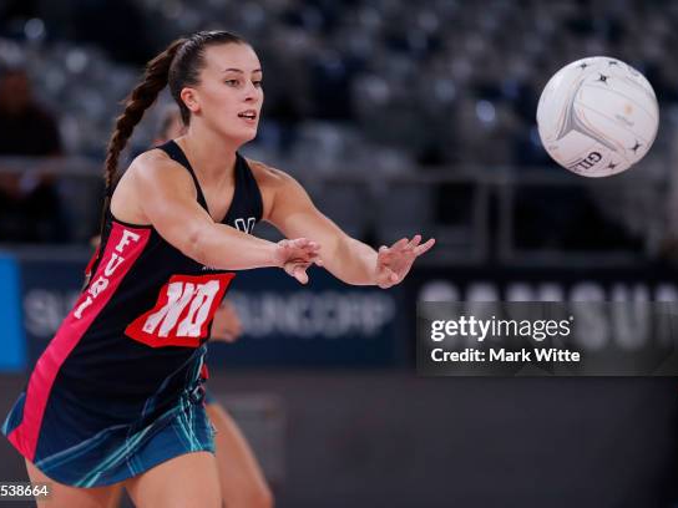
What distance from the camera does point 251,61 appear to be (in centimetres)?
725

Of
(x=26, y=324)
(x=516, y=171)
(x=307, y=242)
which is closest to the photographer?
(x=307, y=242)

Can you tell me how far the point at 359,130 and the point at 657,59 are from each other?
6.20m

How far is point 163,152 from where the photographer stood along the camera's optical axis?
7275mm

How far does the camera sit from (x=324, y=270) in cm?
1371

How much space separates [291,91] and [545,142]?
11.5m

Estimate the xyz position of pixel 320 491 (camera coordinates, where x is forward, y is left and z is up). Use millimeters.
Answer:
(14204, 103, -1350)

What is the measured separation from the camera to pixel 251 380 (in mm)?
13877

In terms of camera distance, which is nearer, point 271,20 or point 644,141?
point 644,141

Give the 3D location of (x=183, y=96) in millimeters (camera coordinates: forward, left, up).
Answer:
(7345, 456, 463)

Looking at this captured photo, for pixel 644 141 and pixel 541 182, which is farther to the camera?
pixel 541 182

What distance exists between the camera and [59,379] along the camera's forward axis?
747 cm

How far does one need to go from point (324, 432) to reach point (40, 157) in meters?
2.37

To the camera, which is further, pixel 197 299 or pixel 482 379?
pixel 482 379

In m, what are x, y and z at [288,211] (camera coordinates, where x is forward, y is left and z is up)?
(7.66, 0.15, 0.13)

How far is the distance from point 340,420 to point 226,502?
463 centimetres

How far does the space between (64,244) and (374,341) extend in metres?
1.81

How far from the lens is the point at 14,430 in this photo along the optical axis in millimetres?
7629

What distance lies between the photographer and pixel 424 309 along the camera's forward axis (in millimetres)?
9413

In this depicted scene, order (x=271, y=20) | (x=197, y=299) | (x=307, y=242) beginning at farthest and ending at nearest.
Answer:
(x=271, y=20) → (x=197, y=299) → (x=307, y=242)

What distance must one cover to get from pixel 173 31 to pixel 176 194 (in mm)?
13630

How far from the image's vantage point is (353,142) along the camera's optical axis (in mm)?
18922

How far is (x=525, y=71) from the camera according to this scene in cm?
2279
